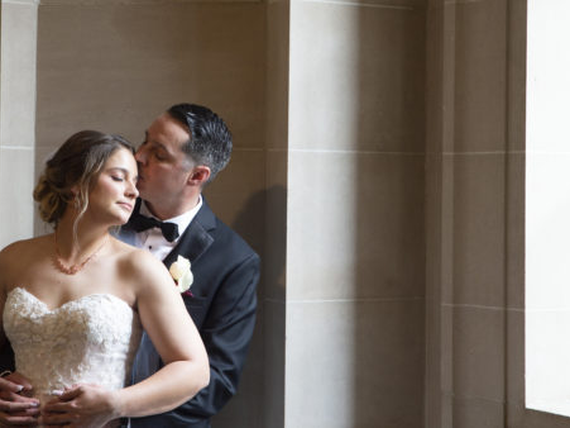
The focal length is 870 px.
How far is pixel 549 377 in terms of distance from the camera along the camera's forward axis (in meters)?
2.68

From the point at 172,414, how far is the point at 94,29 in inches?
50.7

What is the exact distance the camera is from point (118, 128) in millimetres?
2836

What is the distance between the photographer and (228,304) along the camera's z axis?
7.90 ft

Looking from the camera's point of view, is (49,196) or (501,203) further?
(501,203)

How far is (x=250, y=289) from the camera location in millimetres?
2471

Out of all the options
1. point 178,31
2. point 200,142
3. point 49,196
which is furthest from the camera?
point 178,31

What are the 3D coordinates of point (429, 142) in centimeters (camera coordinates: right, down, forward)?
(48, -24, 292)

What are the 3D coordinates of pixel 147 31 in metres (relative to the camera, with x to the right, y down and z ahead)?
(-0.45, -0.60, 2.84)

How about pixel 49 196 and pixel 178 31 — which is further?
pixel 178 31

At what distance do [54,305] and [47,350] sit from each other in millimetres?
100

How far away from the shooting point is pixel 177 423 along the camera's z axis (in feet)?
7.49

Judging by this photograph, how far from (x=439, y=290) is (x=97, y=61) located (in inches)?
52.6

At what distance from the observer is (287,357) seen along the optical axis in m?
2.76

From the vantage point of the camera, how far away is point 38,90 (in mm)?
2798

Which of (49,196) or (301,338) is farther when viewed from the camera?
(301,338)

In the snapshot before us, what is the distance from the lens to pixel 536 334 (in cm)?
265

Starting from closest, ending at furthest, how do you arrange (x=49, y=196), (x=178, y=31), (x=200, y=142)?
(x=49, y=196), (x=200, y=142), (x=178, y=31)

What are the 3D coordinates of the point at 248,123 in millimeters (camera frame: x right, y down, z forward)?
(-122, -301, 2904)

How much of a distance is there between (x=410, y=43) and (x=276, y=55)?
451 millimetres

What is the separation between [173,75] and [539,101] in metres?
1.15

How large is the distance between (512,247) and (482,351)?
0.34 m

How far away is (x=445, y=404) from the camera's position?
2.80m
